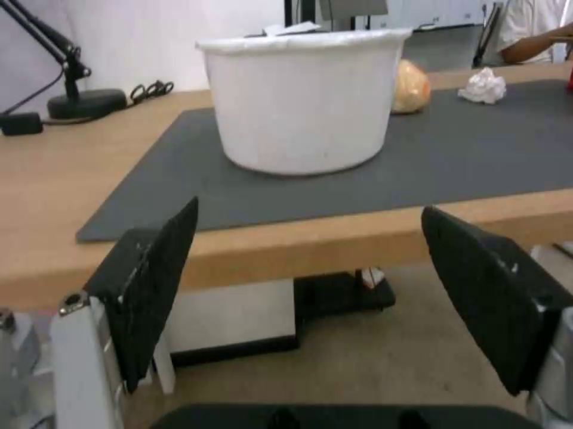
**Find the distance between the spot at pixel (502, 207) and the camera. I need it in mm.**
Approx. 223 mm.

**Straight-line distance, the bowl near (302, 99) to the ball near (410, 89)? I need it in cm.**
Approx. 25.7 cm.

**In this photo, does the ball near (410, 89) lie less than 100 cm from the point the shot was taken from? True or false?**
True.

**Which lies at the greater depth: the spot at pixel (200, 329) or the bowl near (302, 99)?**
The spot at pixel (200, 329).

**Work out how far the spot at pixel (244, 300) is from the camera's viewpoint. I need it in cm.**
Approx. 104.1 cm.

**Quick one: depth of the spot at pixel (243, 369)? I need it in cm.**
Approx. 108.0 cm.

